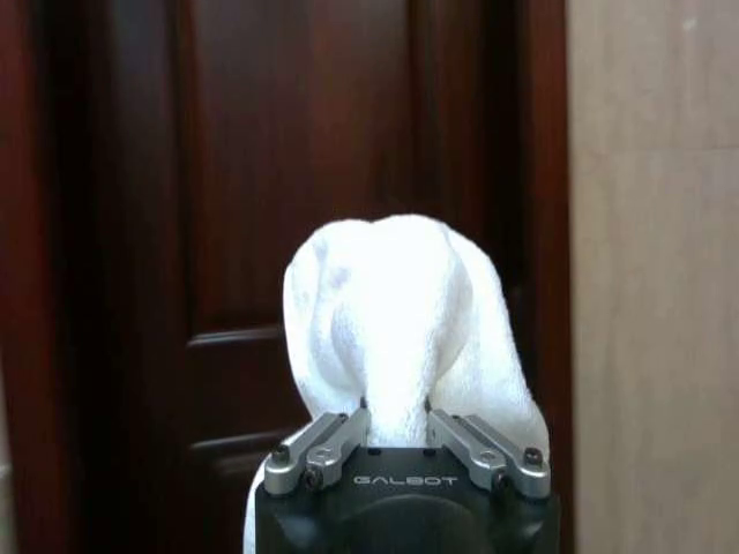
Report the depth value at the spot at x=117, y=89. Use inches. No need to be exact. The camera is 22 inches from the spot at x=117, y=89.
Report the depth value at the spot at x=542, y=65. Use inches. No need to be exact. The camera is 23 inches from the spot at x=542, y=65.
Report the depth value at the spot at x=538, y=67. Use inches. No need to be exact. The camera is 23 inches from the spot at x=538, y=67.
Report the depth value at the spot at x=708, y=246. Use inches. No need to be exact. The camera is 25 inches from the spot at x=708, y=246.
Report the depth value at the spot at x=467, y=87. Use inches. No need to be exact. The camera is 26 inches from the spot at x=467, y=87.
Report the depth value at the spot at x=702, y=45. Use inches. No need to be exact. The camera is 24 inches from the spot at x=702, y=45.
